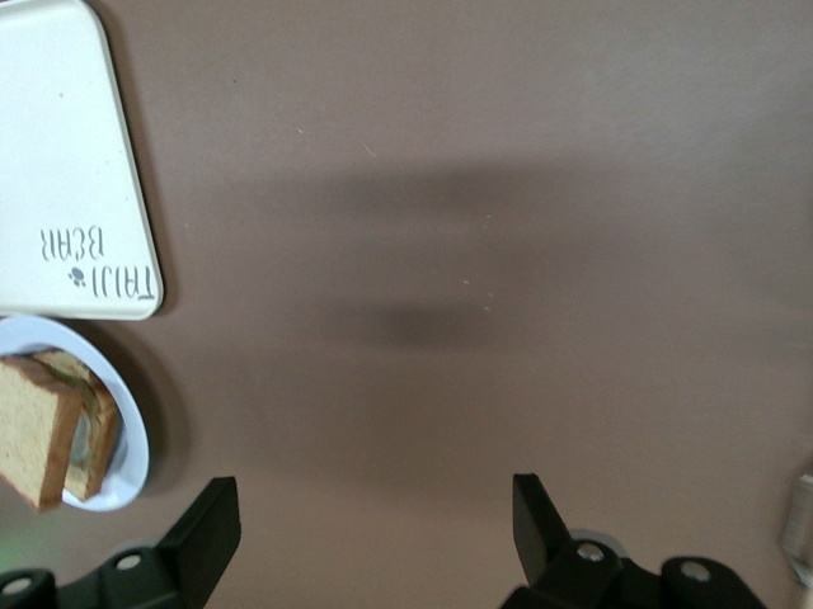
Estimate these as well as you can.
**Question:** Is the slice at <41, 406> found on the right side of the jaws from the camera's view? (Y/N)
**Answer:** N.

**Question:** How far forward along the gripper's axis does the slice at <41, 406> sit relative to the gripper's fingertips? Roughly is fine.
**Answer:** Approximately 27 cm.

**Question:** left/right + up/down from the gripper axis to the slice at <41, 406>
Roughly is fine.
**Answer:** 32 cm to the left; 6 cm down.

